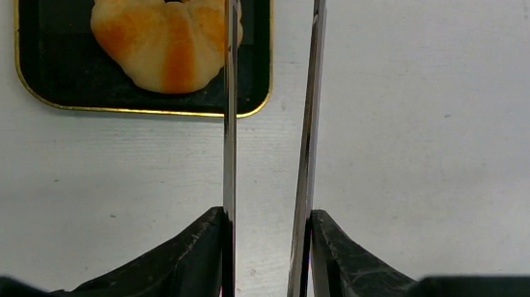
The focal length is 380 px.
- Are both of these false from the camera's view: 'the golden segmented bun at (167, 45) is left of the gripper' and 'the gripper is right of the golden segmented bun at (167, 45)'?
- no
- Splitting the image down the middle, would the right piece hold less or more of the black tray at (64, 67) than the left piece?
- less
